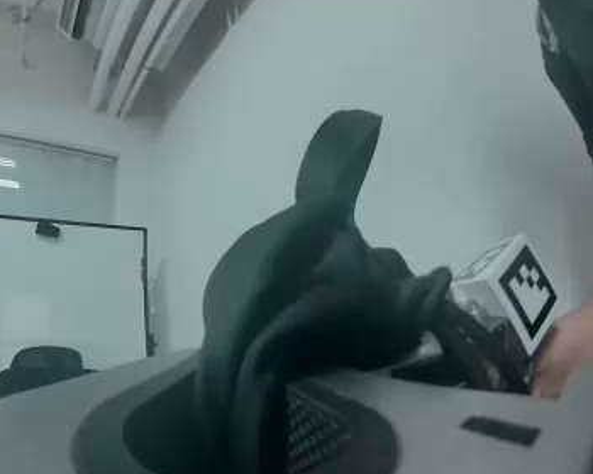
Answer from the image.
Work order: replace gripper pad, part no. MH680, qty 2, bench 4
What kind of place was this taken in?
It looks like an office or meeting room with plain walls and exposed ceiling pipes.
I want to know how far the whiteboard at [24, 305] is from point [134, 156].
53.1 inches
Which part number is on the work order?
MH680
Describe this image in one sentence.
A dark cloth is bunched up and sticking upward over a desk, with a marker-covered cube and part of a hand to the right and an office-like room behind.
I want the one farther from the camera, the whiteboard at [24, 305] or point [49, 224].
point [49, 224]
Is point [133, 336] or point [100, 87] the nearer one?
point [133, 336]
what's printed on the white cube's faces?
black-and-white fiducial-style markers
